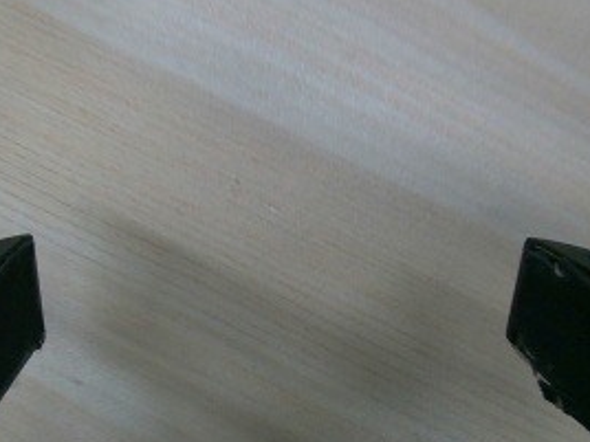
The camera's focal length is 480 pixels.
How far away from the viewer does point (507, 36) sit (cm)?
12.5 cm
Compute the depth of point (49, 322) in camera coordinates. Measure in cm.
10.6 cm
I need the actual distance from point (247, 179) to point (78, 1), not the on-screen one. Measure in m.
0.061 m
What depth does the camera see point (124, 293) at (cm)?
10.9 cm
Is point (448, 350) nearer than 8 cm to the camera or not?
No
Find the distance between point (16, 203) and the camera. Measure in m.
0.107 m
